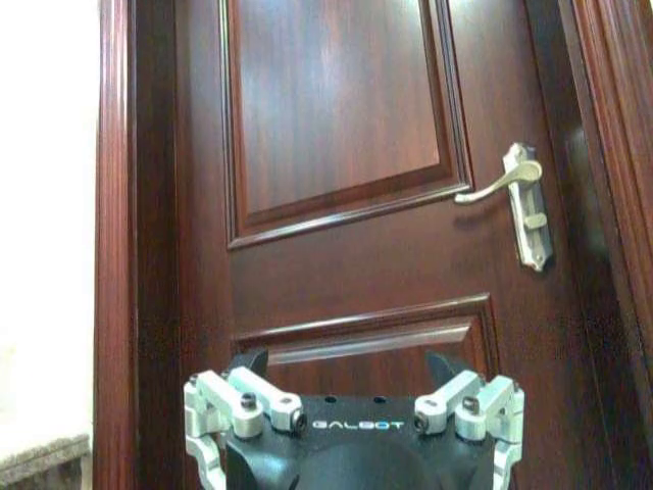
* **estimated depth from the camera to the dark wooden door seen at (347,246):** 23.6in
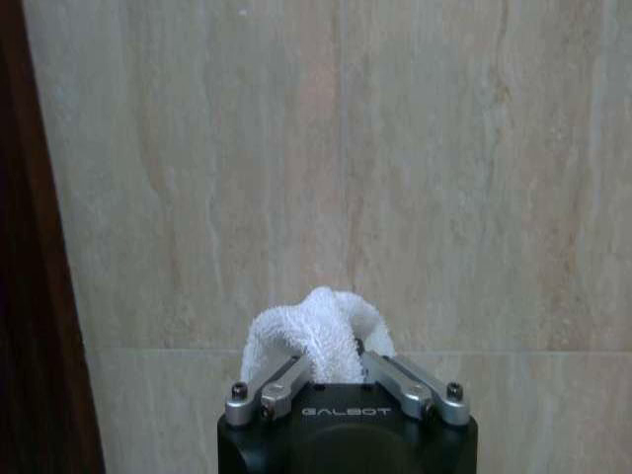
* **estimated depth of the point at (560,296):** 10.3in
